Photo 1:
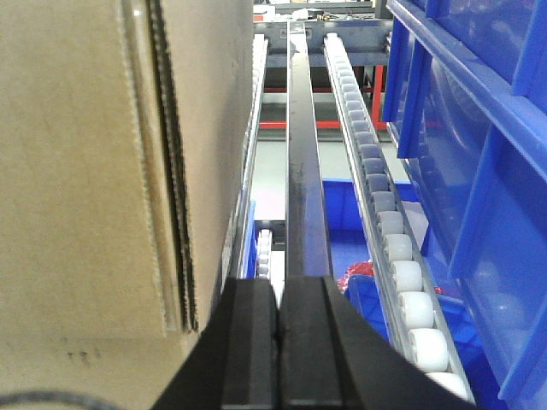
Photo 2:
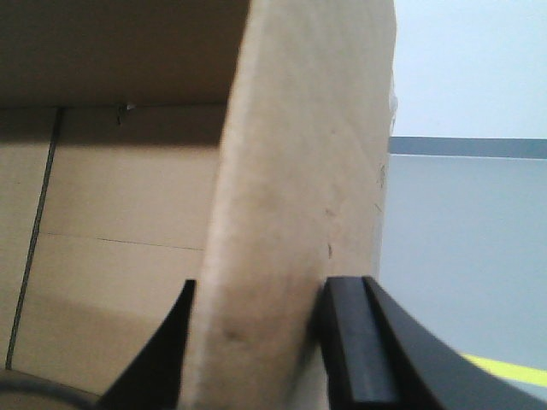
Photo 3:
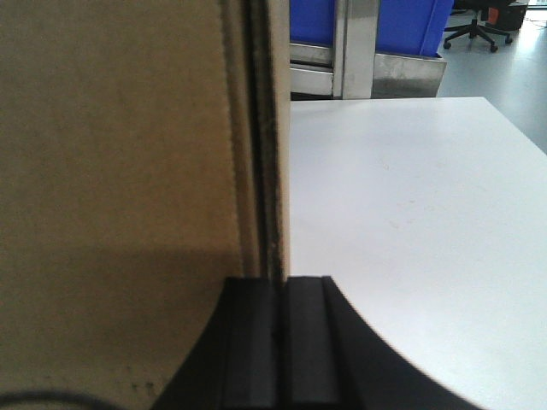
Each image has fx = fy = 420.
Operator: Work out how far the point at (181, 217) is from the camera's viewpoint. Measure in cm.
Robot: 10.9
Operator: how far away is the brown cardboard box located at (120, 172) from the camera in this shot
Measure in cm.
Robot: 10.4
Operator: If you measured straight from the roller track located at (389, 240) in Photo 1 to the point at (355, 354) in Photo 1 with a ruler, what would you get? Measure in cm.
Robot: 36.4
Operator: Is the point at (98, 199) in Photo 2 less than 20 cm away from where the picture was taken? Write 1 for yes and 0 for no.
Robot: 0
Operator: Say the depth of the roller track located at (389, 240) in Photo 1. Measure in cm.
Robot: 42.2
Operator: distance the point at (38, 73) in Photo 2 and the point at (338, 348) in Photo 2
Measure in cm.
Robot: 36.3
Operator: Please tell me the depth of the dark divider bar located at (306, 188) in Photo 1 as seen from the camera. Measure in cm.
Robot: 41.2
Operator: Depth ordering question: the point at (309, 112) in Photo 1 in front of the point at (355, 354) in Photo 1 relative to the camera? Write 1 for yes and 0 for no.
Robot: 0
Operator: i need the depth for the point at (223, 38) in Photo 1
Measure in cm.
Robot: 24.4
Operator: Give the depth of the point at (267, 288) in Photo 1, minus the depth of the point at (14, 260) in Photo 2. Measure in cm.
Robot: -31.4
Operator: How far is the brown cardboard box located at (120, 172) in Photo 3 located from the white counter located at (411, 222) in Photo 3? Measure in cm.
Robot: 35.2
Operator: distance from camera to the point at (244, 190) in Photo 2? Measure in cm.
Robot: 7.9
